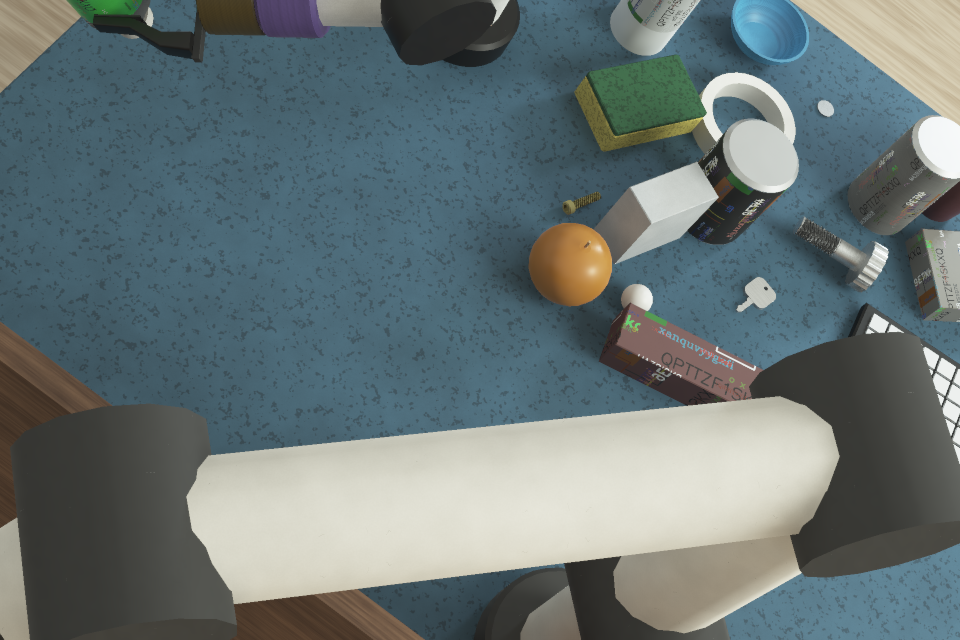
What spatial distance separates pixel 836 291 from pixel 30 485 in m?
0.95

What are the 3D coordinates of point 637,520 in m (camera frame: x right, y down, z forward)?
(0.081, 0.103, 0.865)

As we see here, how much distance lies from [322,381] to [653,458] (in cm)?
54.0

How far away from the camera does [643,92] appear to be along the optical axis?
5.094 feet

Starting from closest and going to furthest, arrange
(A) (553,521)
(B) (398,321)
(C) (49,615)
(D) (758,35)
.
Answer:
(C) (49,615)
(A) (553,521)
(B) (398,321)
(D) (758,35)

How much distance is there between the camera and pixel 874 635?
56.54 inches

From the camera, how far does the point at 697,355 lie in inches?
57.01

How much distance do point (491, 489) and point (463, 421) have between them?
0.55m

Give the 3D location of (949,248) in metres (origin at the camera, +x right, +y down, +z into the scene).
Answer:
(0.447, -0.068, 1.606)

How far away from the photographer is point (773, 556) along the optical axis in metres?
0.98

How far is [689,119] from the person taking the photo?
1562 mm

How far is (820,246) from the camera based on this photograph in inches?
61.47

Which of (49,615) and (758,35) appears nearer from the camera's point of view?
(49,615)

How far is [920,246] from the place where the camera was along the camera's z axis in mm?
1606

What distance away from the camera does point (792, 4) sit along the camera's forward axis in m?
1.67

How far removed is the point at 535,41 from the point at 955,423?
1.719 feet

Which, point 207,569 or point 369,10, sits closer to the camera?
point 207,569

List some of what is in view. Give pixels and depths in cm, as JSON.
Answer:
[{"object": "ball", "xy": [637, 296], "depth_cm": 146.7}, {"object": "key", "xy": [757, 295], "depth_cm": 154.0}]
